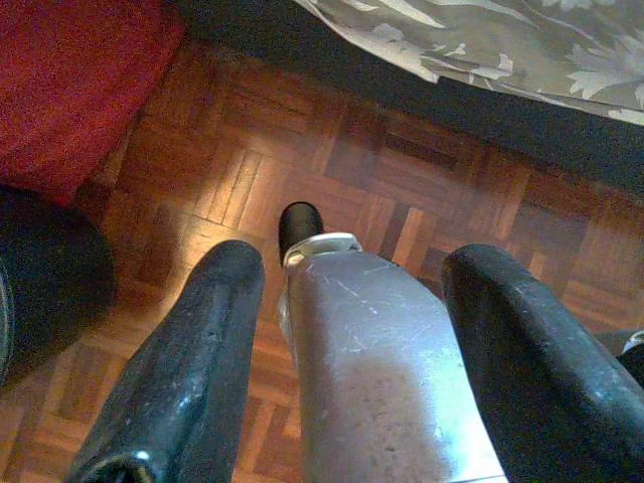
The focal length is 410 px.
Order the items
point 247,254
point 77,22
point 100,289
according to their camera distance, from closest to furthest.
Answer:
point 247,254, point 77,22, point 100,289

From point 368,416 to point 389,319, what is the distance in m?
0.040

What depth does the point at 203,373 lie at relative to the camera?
0.059m

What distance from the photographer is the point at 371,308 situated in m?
0.151

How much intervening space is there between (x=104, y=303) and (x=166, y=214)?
155 millimetres

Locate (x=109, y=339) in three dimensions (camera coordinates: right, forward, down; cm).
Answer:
(-33.3, 63.5, 15.4)

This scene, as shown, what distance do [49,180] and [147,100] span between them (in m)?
0.182

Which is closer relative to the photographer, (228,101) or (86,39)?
(86,39)

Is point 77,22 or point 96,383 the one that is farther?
point 96,383

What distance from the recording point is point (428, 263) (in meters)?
0.663

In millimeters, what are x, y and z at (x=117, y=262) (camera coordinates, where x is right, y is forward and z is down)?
(-313, 622, 32)

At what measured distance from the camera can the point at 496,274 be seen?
0.080m

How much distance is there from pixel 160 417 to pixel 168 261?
2.026 ft

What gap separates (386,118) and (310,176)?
0.503 feet

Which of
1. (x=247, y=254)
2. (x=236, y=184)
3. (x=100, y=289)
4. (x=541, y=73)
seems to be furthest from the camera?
(x=236, y=184)

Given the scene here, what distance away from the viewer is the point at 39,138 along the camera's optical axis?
1.524 feet

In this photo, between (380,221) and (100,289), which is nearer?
(100,289)

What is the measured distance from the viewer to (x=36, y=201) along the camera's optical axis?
46.6cm

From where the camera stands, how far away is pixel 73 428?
2.105 ft

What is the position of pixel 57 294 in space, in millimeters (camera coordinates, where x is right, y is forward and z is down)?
(-288, 443, 58)

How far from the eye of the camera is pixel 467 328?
0.295 feet

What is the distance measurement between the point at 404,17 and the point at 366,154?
29.3 centimetres

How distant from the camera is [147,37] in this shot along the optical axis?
517 mm
